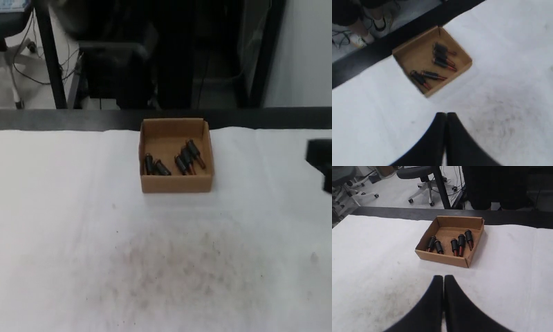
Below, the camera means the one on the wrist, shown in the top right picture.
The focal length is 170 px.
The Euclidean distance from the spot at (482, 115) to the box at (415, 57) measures 241 millimeters.
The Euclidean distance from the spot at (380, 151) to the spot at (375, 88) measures 159 millimeters.
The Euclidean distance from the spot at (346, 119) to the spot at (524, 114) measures 444 millimeters.
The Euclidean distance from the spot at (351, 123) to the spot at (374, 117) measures 57 millimeters.
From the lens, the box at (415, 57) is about 488 millimeters away.
